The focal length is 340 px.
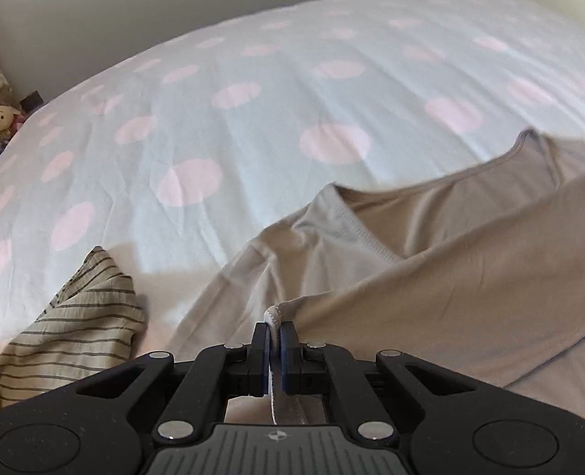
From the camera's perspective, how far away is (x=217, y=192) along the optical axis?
1.009ft

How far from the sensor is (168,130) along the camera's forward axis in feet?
1.335

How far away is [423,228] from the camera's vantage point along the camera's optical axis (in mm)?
244

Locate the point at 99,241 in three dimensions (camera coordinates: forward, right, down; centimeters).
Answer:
(29.9, -19.2, 0.3)

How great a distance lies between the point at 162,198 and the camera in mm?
319

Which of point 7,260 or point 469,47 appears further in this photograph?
point 469,47

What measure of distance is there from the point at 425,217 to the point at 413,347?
11.0 centimetres

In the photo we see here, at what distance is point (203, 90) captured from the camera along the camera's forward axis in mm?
463

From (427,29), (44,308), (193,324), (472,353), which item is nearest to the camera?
(472,353)

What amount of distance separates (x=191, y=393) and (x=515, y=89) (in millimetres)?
487

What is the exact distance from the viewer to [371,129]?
33.1 centimetres

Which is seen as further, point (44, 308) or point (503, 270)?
point (44, 308)

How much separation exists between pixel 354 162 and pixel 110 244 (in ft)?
0.798

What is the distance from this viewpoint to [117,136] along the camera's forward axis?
436 mm

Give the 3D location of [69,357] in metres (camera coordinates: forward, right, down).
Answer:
(0.207, -0.170, 0.091)

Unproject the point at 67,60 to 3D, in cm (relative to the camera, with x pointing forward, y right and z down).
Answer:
(127.1, -112.5, -91.9)

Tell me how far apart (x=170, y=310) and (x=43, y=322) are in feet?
0.372

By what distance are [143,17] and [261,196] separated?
1548mm

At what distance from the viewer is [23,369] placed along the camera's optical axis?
0.208 m

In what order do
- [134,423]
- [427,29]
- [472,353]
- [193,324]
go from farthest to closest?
[427,29] > [193,324] > [472,353] > [134,423]

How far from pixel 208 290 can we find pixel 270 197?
100 millimetres

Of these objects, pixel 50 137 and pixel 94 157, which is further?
pixel 50 137

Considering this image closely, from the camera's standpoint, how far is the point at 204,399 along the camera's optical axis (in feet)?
0.225
